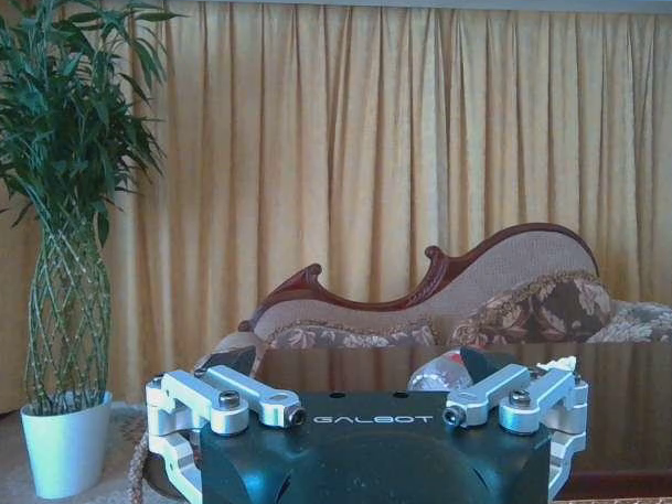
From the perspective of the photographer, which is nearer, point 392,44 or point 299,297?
point 299,297

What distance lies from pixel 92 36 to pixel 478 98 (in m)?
2.10

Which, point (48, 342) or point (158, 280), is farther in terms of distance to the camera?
point (158, 280)

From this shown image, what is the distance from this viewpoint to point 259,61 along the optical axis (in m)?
2.48

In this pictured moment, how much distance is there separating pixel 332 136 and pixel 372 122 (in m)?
0.24

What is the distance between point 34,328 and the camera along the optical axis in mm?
1644

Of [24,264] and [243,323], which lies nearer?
[243,323]

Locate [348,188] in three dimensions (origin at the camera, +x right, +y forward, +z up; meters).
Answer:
(0.071, 2.564, 0.377)

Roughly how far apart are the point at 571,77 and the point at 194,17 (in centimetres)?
224.1

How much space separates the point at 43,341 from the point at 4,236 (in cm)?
102.5

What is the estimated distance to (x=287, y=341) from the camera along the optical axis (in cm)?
170.3

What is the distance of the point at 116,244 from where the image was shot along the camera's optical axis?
7.992 feet

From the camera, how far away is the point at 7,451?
6.846 feet

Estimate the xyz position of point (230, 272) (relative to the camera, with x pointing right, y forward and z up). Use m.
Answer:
(-0.614, 2.525, -0.122)

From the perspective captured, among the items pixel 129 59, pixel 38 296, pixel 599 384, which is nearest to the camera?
pixel 599 384

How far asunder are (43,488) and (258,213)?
1.58 m

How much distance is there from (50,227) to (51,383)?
68.9 centimetres

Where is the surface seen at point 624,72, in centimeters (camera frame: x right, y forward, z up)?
(176.4, 264.1, 110.3)

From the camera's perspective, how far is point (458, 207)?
260.9cm

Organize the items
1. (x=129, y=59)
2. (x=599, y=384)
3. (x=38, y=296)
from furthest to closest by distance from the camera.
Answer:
(x=129, y=59), (x=38, y=296), (x=599, y=384)

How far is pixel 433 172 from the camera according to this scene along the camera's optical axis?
252.1 cm

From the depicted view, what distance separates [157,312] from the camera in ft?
8.07

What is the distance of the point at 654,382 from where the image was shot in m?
0.63
